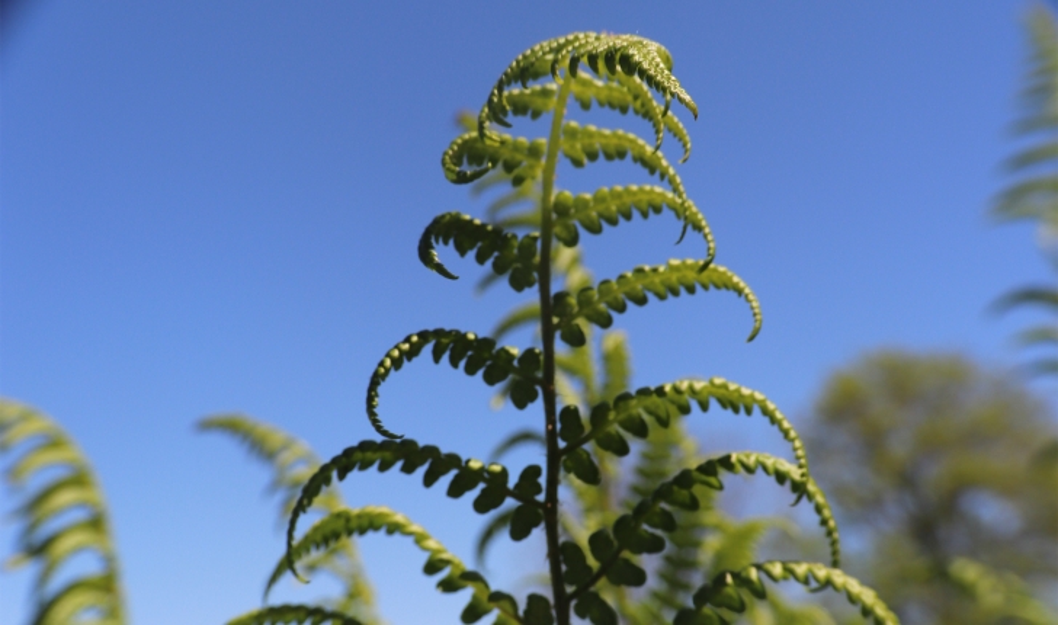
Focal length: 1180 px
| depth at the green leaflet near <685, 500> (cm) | 25.8 |
